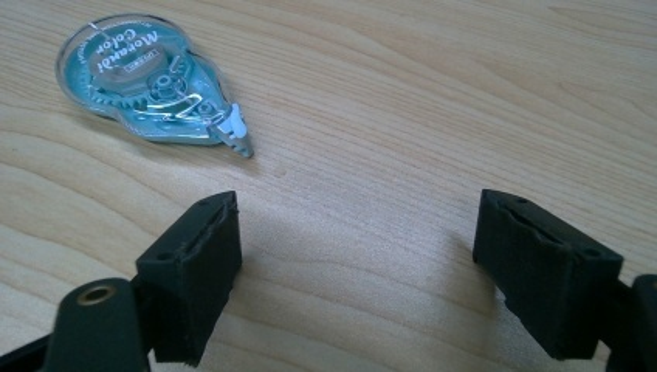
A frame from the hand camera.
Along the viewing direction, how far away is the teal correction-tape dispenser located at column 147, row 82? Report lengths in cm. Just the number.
12.7
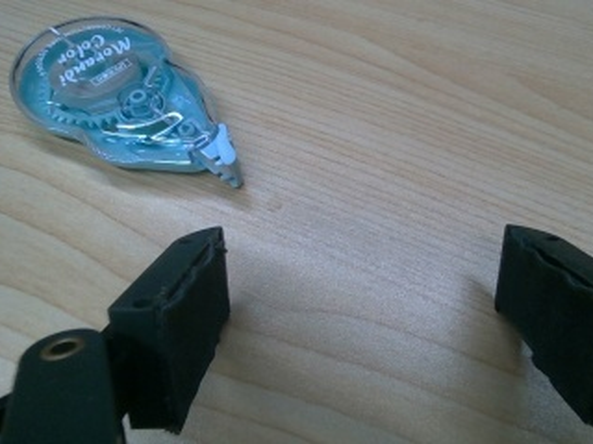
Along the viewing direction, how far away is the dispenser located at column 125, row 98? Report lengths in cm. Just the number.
13.1
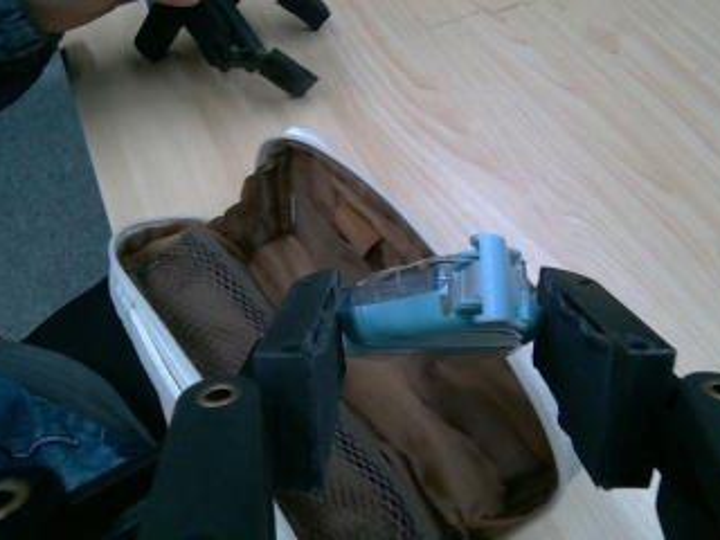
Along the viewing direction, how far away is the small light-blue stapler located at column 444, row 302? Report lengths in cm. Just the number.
8.4
